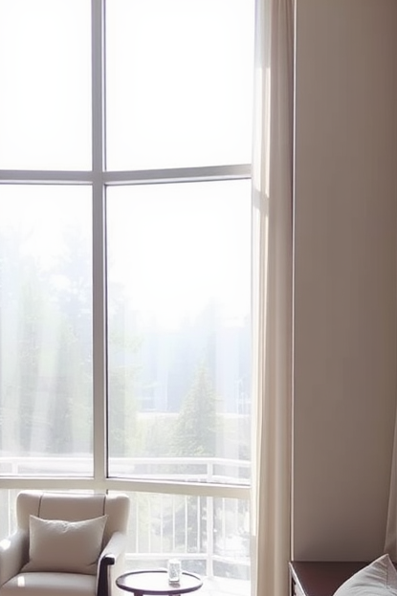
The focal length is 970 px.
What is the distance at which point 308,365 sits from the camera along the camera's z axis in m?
4.68

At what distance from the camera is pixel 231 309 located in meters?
5.46

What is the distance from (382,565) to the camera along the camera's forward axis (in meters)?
2.75

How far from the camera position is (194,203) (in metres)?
5.60

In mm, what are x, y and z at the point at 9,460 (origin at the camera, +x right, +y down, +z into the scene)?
(-1113, 953, 5604)

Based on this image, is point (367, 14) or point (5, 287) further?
point (5, 287)

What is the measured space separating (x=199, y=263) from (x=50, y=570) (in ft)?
6.24

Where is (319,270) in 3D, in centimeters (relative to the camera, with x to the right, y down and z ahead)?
(58, -12, 471)

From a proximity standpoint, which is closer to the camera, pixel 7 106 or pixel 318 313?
pixel 318 313

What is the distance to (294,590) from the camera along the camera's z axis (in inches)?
170

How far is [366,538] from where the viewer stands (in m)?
4.60

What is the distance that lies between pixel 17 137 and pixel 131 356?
1416 mm

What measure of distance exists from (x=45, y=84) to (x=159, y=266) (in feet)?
4.03

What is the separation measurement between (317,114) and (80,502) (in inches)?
90.6

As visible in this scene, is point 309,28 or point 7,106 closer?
point 309,28

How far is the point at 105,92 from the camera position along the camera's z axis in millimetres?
5758

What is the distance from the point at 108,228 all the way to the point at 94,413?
1.08 meters

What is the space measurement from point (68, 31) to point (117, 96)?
458 mm

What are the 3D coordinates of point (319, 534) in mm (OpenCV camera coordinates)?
(583, 1136, 4590)

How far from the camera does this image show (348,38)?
4797 millimetres

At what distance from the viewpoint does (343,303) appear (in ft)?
15.4
